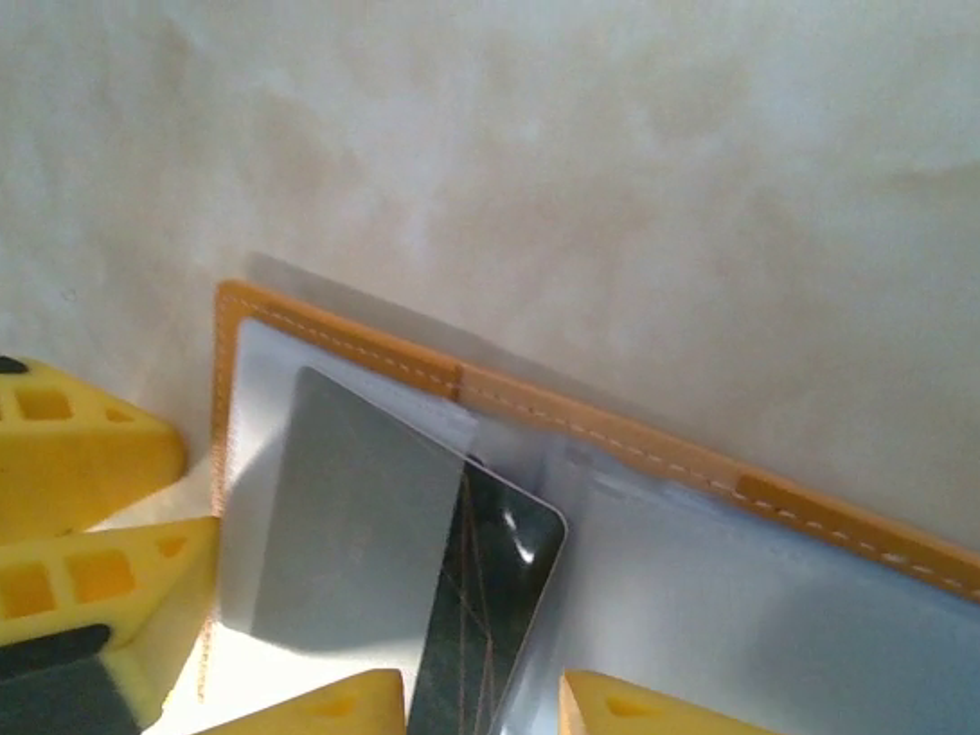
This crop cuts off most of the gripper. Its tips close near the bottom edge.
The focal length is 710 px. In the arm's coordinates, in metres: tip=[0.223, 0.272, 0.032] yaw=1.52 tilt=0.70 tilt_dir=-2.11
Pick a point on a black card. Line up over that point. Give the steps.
Black card: pixel (482, 584)
Where the gripper would land: (551, 658)
Offset right in the image ~ -0.011 m
Offset up in the image ~ 0.010 m
Image right, in the arm's axes = (cos(yaw), sin(yaw)) = (cos(1.52), sin(1.52)) = (0.051, 0.999)
Image up, in the arm's axes = (-sin(yaw), cos(yaw)) = (-0.999, 0.051)
Move = offset right * image right + offset up * image up = -0.011 * (0.051, 0.999) + 0.010 * (-0.999, 0.051) = (-0.011, -0.010) m
Target = tip + move = (0.223, 0.272) + (-0.011, -0.010) = (0.212, 0.262) m
Length of the move = sqrt((-0.011)**2 + (-0.010)**2) = 0.015 m
Lined up to begin with (within 0.02 m)? 0.015 < 0.02, so yes
